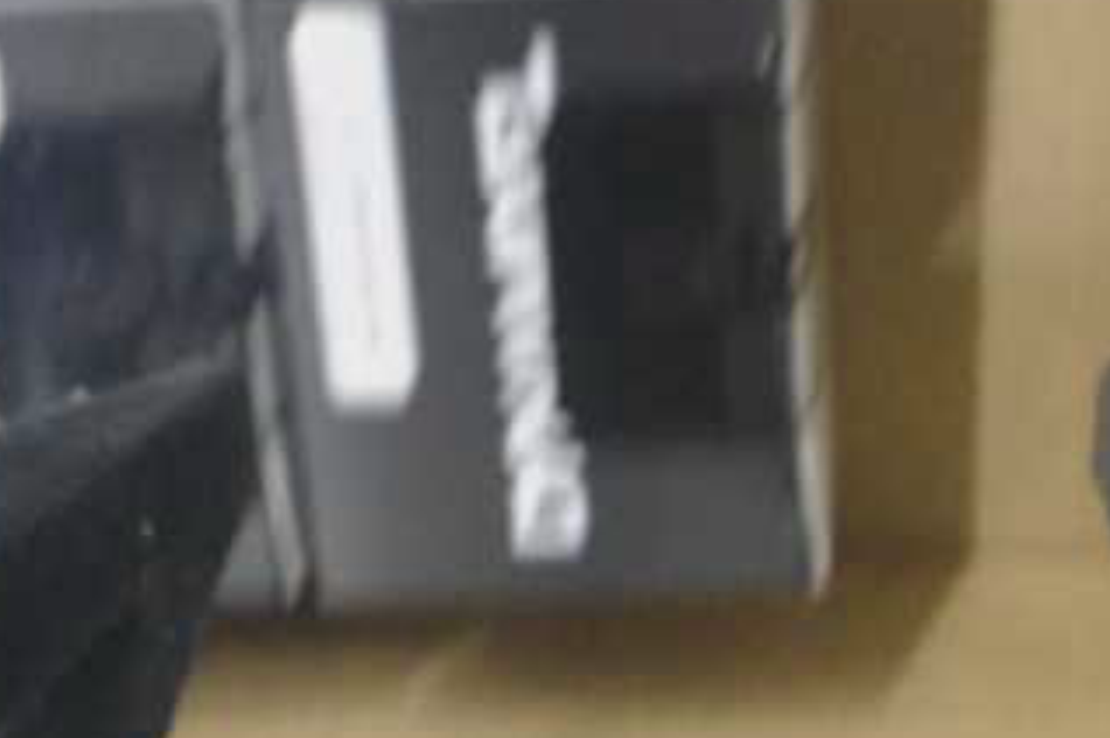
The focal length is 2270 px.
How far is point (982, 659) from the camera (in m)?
0.239
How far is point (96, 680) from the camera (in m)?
0.132
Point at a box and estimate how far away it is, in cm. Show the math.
Location: (537, 281)
Opposite edges: (280, 300), (805, 275)
Size in the image = sqrt((805 - 280)**2 + (300 - 275)**2) = 526 px
Real size ~ 4.8 cm
Depth = focal length * real size / size in the image = 2270 * 4.8 / 526 = 20.7 cm
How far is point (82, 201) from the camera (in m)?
0.204
